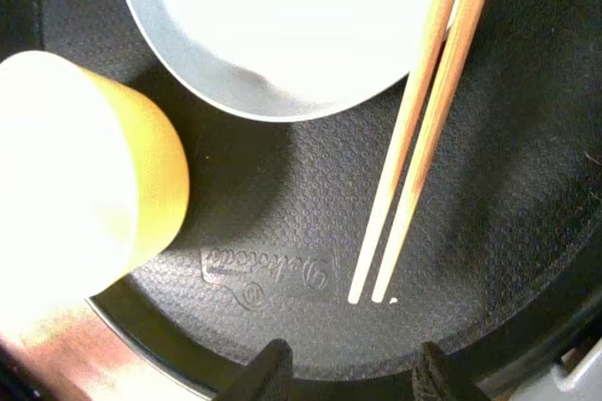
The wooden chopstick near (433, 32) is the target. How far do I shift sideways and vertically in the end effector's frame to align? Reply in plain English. Aligning the claw with the wooden chopstick near (433, 32) in the gripper frame takes 3.0 centimetres right and 7.3 centimetres up.
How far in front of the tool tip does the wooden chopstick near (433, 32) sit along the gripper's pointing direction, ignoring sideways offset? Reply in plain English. To be level with the wooden chopstick near (433, 32), the gripper must still advance 8.8 centimetres.
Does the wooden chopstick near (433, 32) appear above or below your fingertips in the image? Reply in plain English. The wooden chopstick near (433, 32) appears above the fingertips in the image.
